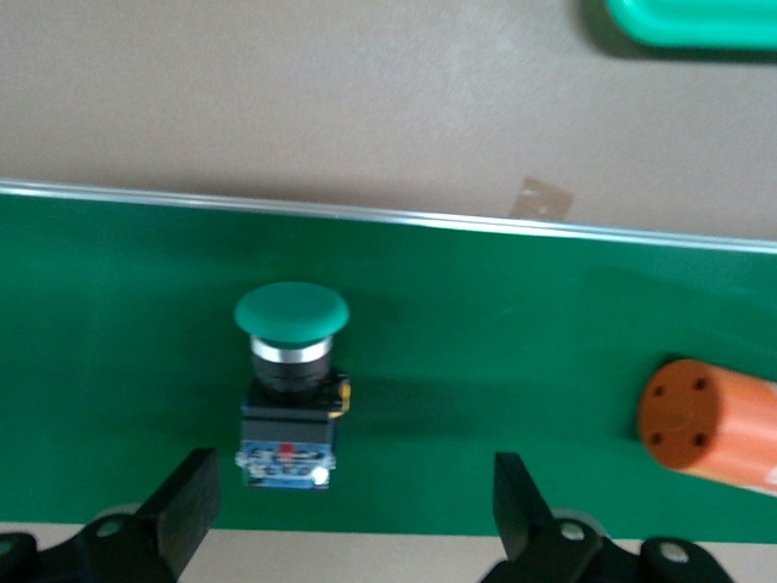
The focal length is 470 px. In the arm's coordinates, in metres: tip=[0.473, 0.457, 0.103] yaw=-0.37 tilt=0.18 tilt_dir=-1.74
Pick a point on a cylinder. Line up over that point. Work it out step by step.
Cylinder: at (708, 418)
Where the gripper would land: (361, 407)
Error right in the picture ≈ 0.136 m
Error up in the picture ≈ 0.003 m
Picture right, in the arm's axes = (cos(yaw), sin(yaw)) = (cos(-0.37), sin(-0.37)) = (0.932, -0.362)
Picture up, in the arm's axes = (-sin(yaw), cos(yaw)) = (0.362, 0.932)
Move = error right × picture right + error up × picture up = 0.136 × (0.932, -0.362) + 0.003 × (0.362, 0.932) = (0.128, -0.046) m
Target = tip + move = (0.473, 0.457) + (0.128, -0.046) = (0.601, 0.411) m
Length of the move = √(0.128² + (-0.046)²) = 0.136 m
Lined up to begin with (within 0.02 m)? 0.136 ≥ 0.02, so no
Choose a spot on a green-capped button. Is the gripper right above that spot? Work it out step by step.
Green-capped button: at (289, 312)
Where the gripper would land: (361, 407)
Error right in the picture ≈ -0.025 m
Error up in the picture ≈ 0.048 m
Picture right, in the arm's axes = (cos(yaw), sin(yaw)) = (cos(-0.37), sin(-0.37)) = (0.932, -0.362)
Picture up, in the arm's axes = (-sin(yaw), cos(yaw)) = (0.362, 0.932)
Move = error right × picture right + error up × picture up = -0.025 × (0.932, -0.362) + 0.048 × (0.362, 0.932) = (-0.006, 0.054) m
Target = tip + move = (0.473, 0.457) + (-0.006, 0.054) = (0.467, 0.511) m
Length of the move = √((-0.006)² + 0.054²) = 0.054 m
Lined up (within 0.02 m)? 0.054 ≥ 0.02, so no
